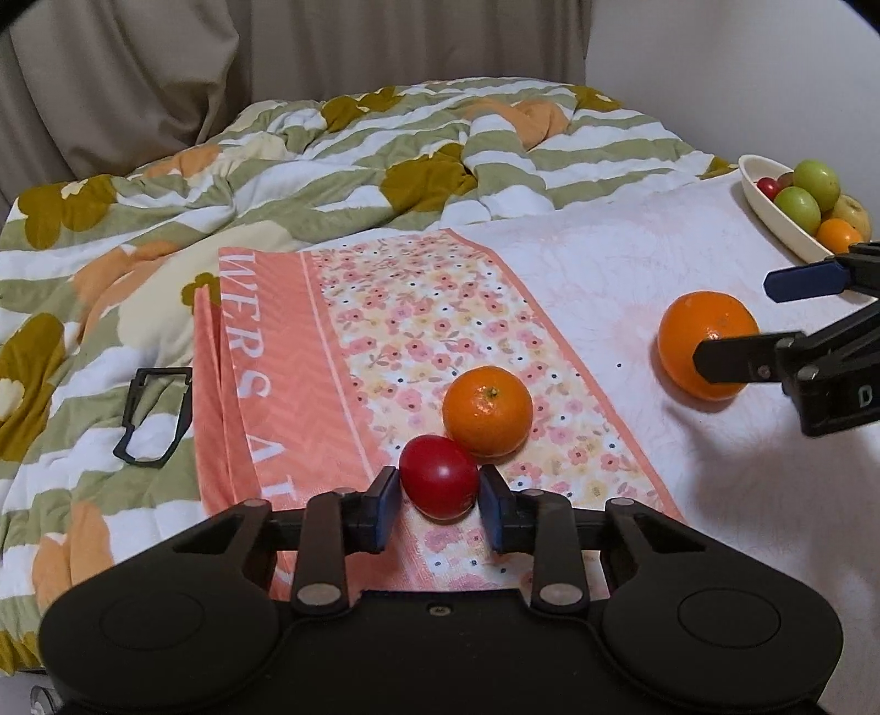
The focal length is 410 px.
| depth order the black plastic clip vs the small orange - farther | The black plastic clip. |
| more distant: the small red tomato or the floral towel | The floral towel. |
